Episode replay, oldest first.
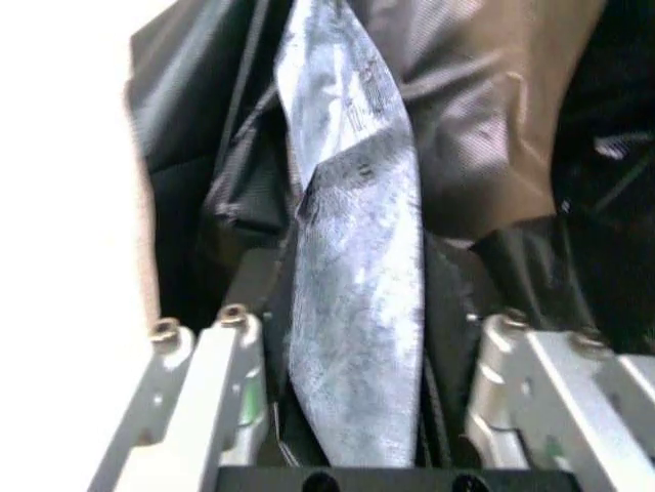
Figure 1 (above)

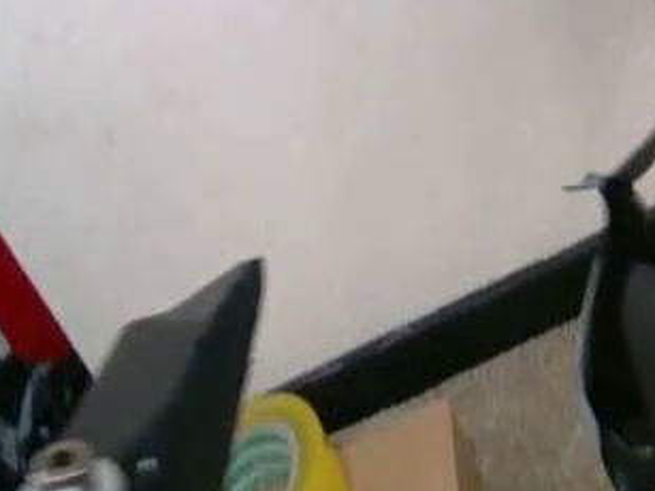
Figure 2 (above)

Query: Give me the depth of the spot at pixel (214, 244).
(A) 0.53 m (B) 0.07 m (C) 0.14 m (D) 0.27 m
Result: A
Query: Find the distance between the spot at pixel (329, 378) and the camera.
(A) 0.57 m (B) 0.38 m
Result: A
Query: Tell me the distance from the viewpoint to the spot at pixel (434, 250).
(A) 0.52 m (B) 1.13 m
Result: A
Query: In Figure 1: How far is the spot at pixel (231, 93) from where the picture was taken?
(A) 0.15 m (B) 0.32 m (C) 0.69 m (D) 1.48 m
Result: A
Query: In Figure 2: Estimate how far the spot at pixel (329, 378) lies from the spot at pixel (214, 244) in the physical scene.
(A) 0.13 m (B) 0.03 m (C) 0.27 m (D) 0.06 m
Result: A
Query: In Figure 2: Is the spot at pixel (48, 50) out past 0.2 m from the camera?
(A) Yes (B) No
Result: A
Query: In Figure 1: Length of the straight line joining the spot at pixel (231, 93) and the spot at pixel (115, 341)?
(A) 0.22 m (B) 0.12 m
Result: B
